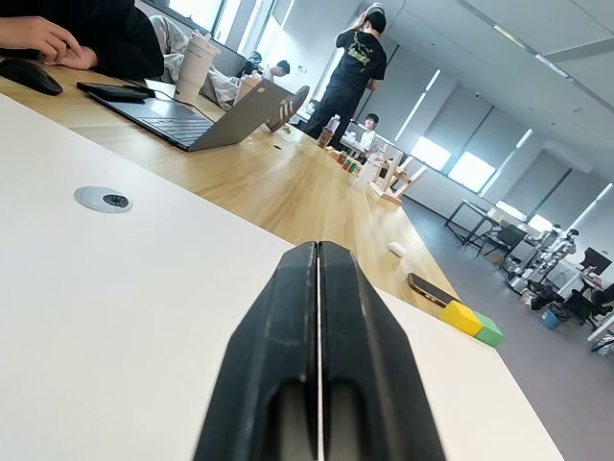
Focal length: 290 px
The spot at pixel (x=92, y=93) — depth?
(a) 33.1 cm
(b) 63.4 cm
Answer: (b) 63.4 cm
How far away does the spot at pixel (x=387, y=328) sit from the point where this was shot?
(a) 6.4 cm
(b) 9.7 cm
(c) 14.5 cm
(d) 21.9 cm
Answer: (a) 6.4 cm
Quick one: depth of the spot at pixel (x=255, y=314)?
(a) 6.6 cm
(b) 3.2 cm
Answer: (a) 6.6 cm
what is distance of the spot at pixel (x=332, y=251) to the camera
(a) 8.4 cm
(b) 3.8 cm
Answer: (a) 8.4 cm
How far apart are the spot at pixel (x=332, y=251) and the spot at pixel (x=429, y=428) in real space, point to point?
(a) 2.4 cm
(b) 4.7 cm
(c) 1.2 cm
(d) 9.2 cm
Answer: (b) 4.7 cm
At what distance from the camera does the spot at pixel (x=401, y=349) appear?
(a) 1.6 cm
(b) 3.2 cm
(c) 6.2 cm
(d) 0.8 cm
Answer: (c) 6.2 cm
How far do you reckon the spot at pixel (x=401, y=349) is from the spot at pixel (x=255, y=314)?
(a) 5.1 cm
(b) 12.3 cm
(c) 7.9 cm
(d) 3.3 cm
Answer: (d) 3.3 cm
